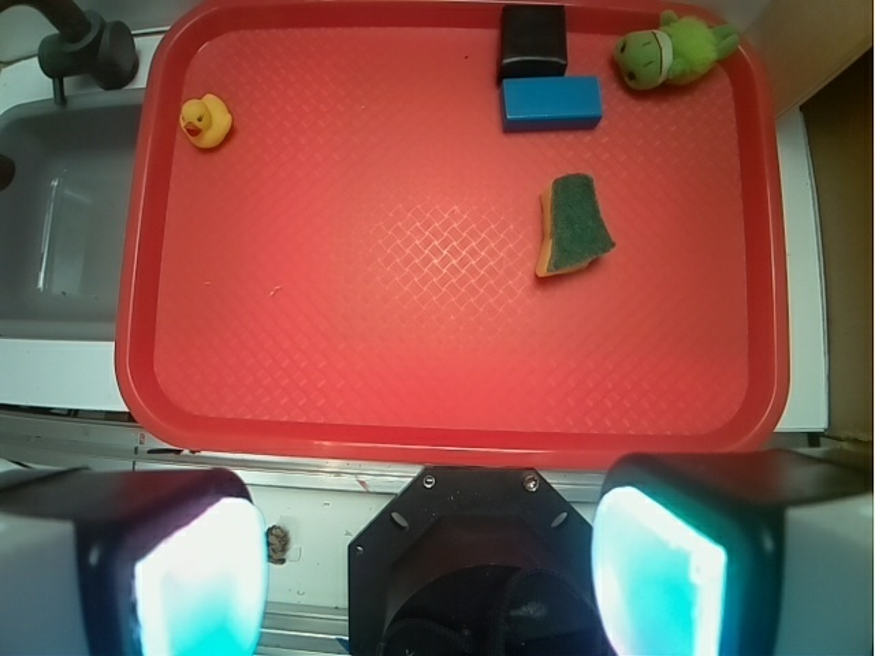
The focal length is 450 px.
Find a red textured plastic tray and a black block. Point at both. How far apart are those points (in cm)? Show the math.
Red textured plastic tray: pixel (341, 313), depth ≈ 28.7 cm
Black block: pixel (533, 43), depth ≈ 27.0 cm
Difference in the image plane ≈ 20.7 cm
Depth difference = 28.7 - 27.0 = 1.7 cm
Distance = √(difference in the image plane² + depth difference²) = √(20.7² + 1.7²) = 20.8 cm
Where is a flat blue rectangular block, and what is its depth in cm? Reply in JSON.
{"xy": [553, 103], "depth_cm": 27.4}
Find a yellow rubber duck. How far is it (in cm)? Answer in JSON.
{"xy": [207, 122], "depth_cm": 28.5}
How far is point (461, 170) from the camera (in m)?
0.290
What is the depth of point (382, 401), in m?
0.282
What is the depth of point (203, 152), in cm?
30.0
